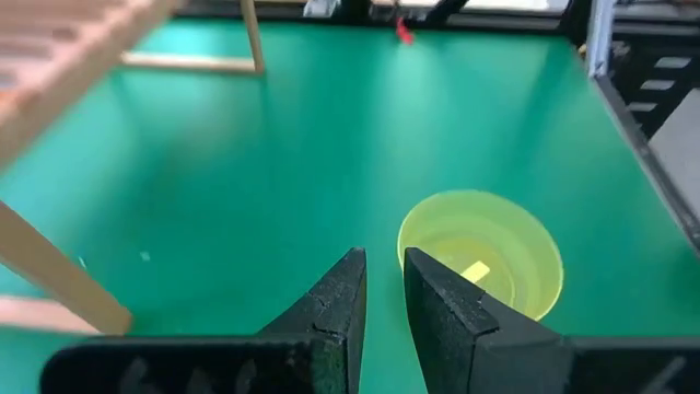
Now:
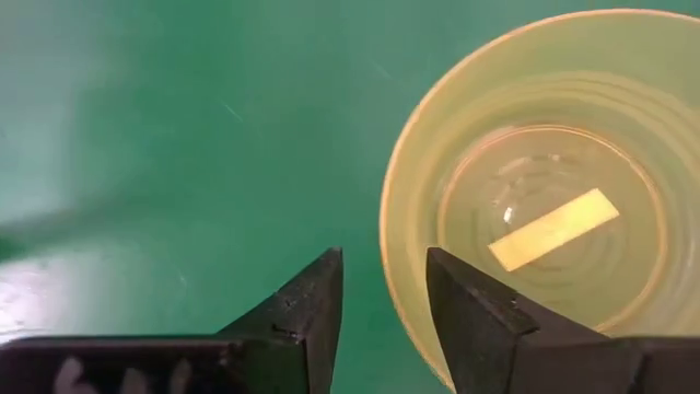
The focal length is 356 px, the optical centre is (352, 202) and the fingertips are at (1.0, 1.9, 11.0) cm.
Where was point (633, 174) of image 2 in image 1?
[494, 256]
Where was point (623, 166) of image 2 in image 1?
[490, 253]
